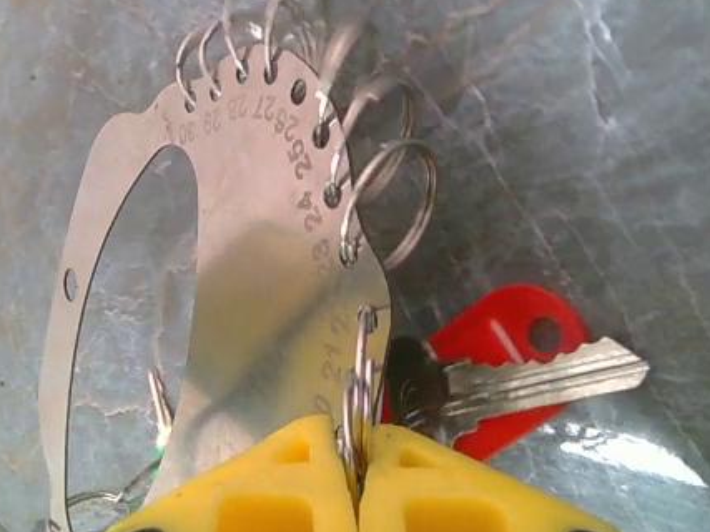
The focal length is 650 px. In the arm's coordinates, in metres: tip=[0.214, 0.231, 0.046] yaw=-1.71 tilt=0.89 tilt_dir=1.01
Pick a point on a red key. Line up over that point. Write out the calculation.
Red key: pixel (491, 328)
Where the gripper would land: (491, 402)
Error right in the picture ≈ -0.003 m
Error up in the picture ≈ 0.013 m
Picture right, in the arm's axes = (cos(yaw), sin(yaw)) = (cos(-1.71), sin(-1.71)) = (-0.139, -0.990)
Picture up, in the arm's axes = (-sin(yaw), cos(yaw)) = (0.990, -0.139)
Move = error right * picture right + error up * picture up = -0.003 * (-0.139, -0.990) + 0.013 * (0.990, -0.139) = (0.013, 0.001) m
Target = tip + move = (0.214, 0.231) + (0.013, 0.001) = (0.227, 0.232) m
Distance to move = sqrt(0.013^2 + 0.001^2) = 0.013 m
Lined up to begin with (within 0.02 m)? 0.013 < 0.02, so yes
